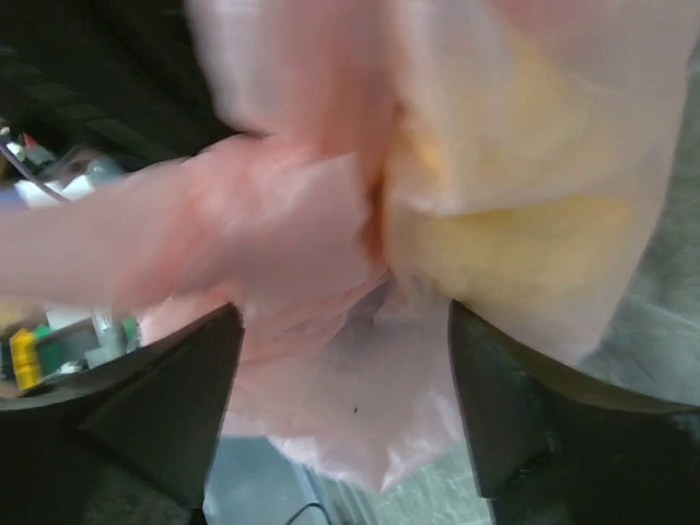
Question: Distance to point (506, 237) exceeds distance to point (515, 370) by how much? Tell me briefly.
Answer: About 3.9 centimeters.

Question: How far into the scene is point (194, 57), counting from the camera? Tell me briefly.
Answer: 12.1 centimeters or so.

Question: Estimate depth: point (269, 405). Tell me briefly.
Answer: It's about 16.6 centimeters away.

Question: Tell me if point (489, 231) is beyond 28 centimeters from the camera.
Answer: nope

Question: Estimate the distance from the camera to point (555, 415). Tell me briefly.
Answer: Around 6.8 centimeters.

Question: How much distance separates the camera from point (616, 400)? Tell me briefly.
Answer: Maybe 6.9 centimeters.

Question: Could you work out the distance between point (489, 231) and point (515, 370)? Tell me briefly.
Answer: Estimated: 5.0 centimeters.

Question: Say how far point (555, 415) is from point (506, 237). Tell me briefly.
Answer: About 6.8 centimeters, straight-line.

